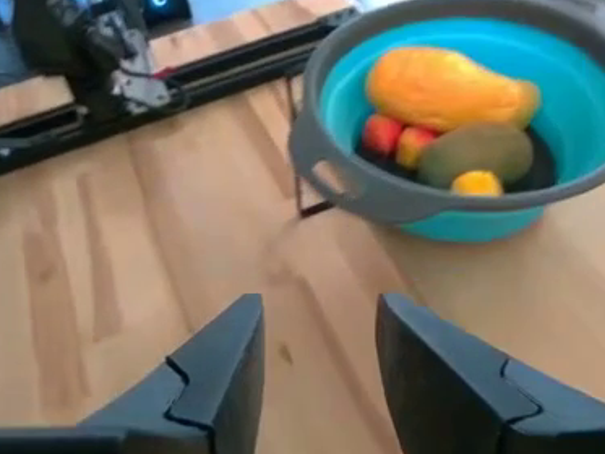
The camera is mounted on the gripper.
Prompt: How much further away from here is pixel [46, 193] than the elongated orange-yellow fruit at [446, 89] in centimetres? Roughly is fine.
Response: About 26 cm.

Prompt: camera distance: pixel [266, 274] less than pixel [552, 407]? Reply YES or NO.
Response: NO.

Prompt: Is pixel [128, 269] or is pixel [411, 51] the farther one from the camera?
Response: Pixel [128, 269].

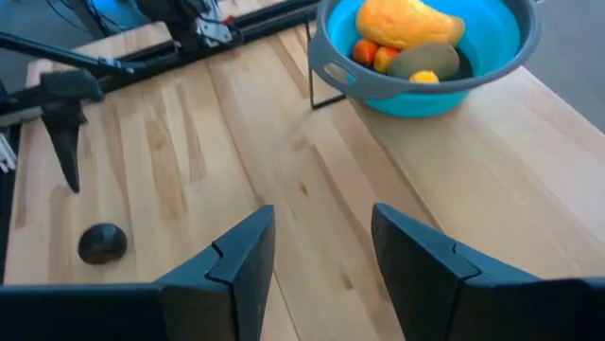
Prompt: camera distance: the orange-yellow fruit at [406, 22] less than pixel [409, 266]? Reply YES or NO.
Response: NO.

Prompt: Is pixel [254, 161] or is pixel [300, 71] the farther one from the camera?
Response: Pixel [300, 71].

